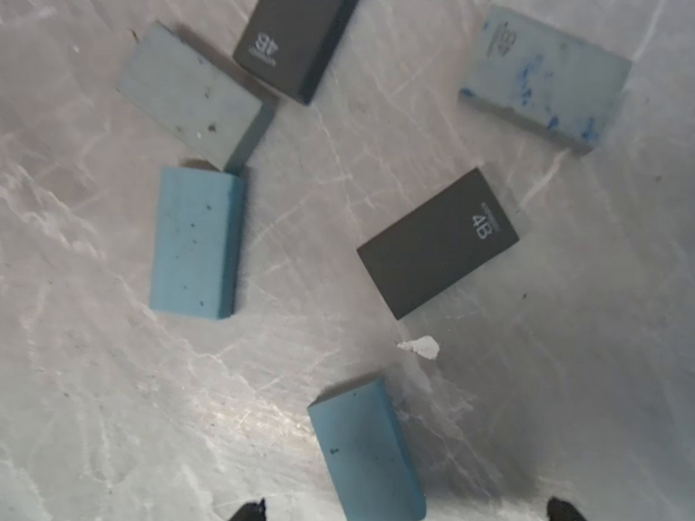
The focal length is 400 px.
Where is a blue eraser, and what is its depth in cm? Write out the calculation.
Location: (353, 417)
Endpoints: (330, 474), (406, 447)
Size in pixels = √((406 - 330)² + (474 - 447)²) = 81 px
True size ≈ 2.6 cm
Distance from the camera = focal length × true size / size in pixels = 400 × 2.6 / 81 = 12.8 cm
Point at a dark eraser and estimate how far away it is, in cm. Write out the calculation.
Location: (457, 230)
Endpoints: (375, 284), (499, 203)
Size in pixels = √((499 - 375)² + (284 - 203)²) = 148 px
True size ≈ 4.4 cm
Distance from the camera = focal length × true size / size in pixels = 400 × 4.4 / 148 = 11.9 cm
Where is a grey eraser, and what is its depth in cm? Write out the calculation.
Location: (541, 77)
Endpoints: (474, 50), (613, 109)
Size in pixels = √((613 - 474)² + (109 - 50)²) = 151 px
True size ≈ 4.4 cm
Distance from the camera = focal length × true size / size in pixels = 400 × 4.4 / 151 = 11.7 cm
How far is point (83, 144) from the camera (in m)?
0.142
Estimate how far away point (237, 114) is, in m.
0.127
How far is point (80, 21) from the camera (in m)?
0.140
